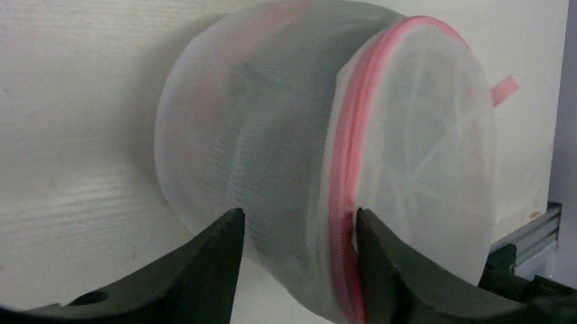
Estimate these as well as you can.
1. If I wanted my jaws lined up with the bag near (307, 110), how far would I slide sideways? Give it in cm.
Right 0.1 centimeters.
2. How far does the arm still need to advance before the fingertips are even with the bag near (307, 110)?
1) 3.0 centimeters
2) 1.2 centimeters
3) 1.9 centimeters
1)
